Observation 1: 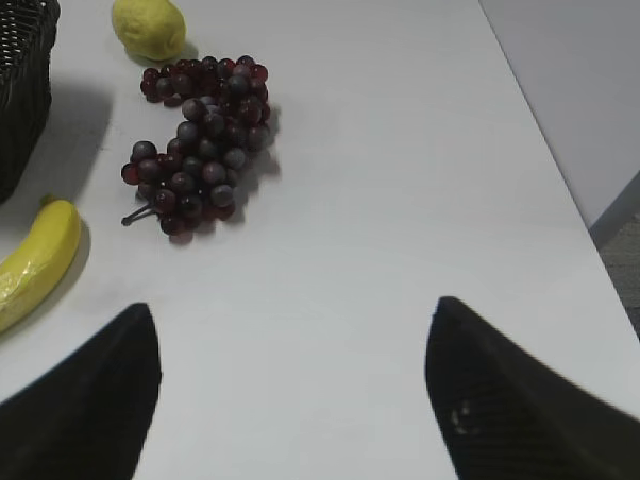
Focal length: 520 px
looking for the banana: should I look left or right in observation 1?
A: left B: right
A
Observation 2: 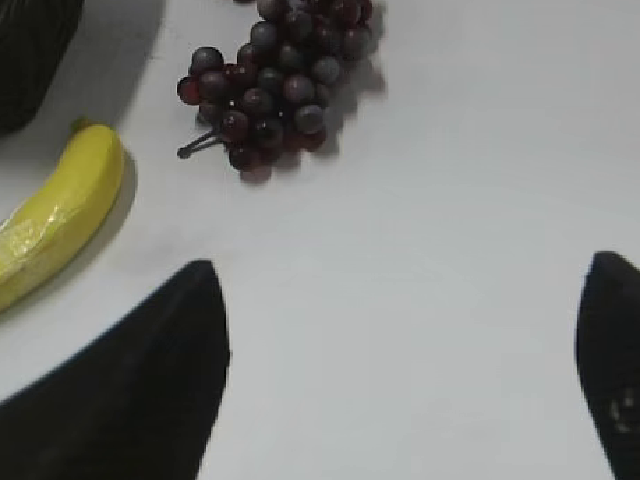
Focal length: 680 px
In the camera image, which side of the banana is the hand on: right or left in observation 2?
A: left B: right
B
